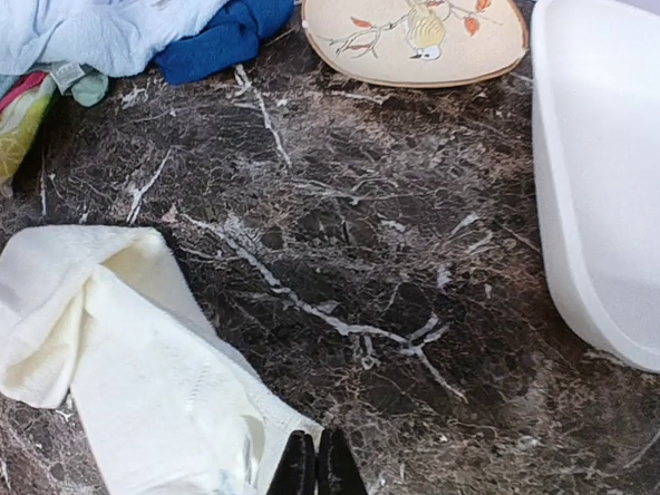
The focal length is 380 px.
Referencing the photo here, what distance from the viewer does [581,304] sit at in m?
0.146

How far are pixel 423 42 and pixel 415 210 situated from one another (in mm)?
154

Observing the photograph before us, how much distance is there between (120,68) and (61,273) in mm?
193

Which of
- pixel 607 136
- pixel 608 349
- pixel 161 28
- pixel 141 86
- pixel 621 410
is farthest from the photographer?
pixel 141 86

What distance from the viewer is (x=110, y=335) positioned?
0.230 m

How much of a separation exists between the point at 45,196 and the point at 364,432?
34.6 cm

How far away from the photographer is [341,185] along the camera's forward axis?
0.262 m

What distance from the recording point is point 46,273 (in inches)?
9.66

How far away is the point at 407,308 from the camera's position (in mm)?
231

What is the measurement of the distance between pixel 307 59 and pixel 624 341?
308 mm

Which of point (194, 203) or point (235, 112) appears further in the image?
point (235, 112)

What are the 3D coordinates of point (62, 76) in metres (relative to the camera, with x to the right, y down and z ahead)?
(-0.247, -0.162, 0.271)

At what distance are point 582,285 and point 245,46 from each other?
1.000ft

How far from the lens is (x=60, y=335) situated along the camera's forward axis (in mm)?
227

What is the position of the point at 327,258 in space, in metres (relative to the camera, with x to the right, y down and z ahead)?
(-0.002, 0.007, 0.247)

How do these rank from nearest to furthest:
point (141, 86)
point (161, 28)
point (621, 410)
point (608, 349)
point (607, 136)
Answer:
point (608, 349), point (621, 410), point (607, 136), point (161, 28), point (141, 86)

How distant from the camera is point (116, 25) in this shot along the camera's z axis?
278mm

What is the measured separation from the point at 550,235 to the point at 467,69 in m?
0.155

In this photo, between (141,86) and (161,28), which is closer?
(161,28)

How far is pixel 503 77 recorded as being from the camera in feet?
0.920

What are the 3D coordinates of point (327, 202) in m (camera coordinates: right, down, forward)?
(-0.002, -0.031, 0.259)

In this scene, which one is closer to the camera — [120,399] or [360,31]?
[120,399]

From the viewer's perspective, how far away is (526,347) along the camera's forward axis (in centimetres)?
21.4
